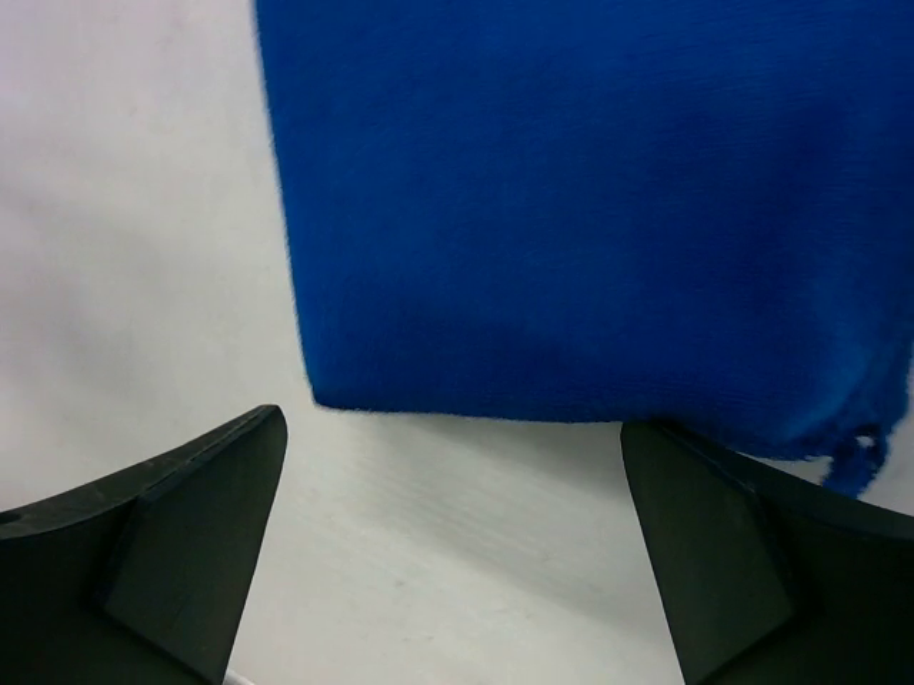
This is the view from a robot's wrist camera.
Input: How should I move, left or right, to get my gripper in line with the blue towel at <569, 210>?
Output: right
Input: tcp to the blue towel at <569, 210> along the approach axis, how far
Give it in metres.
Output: approximately 0.018 metres
